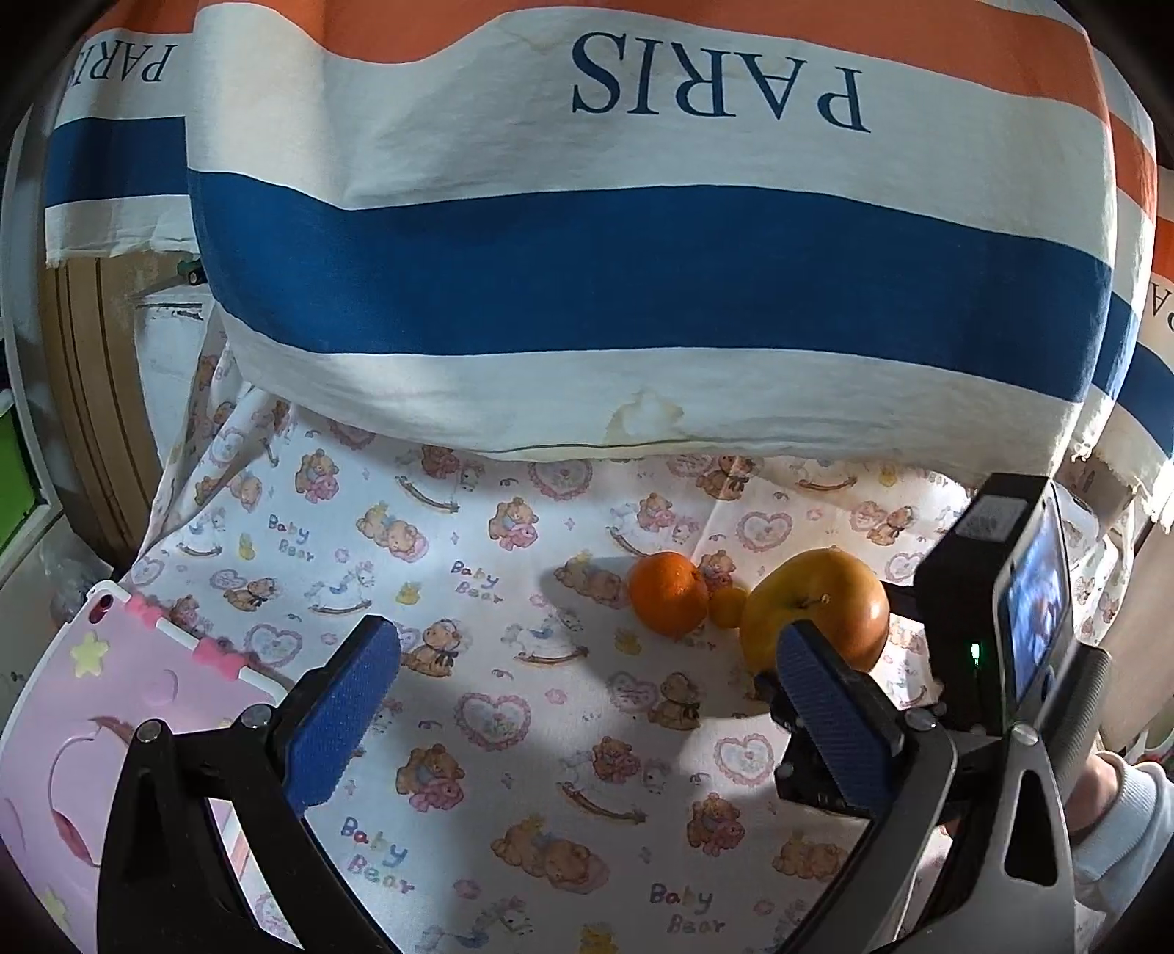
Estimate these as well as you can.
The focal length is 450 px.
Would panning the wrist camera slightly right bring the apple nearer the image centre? yes
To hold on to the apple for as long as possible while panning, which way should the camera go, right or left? right
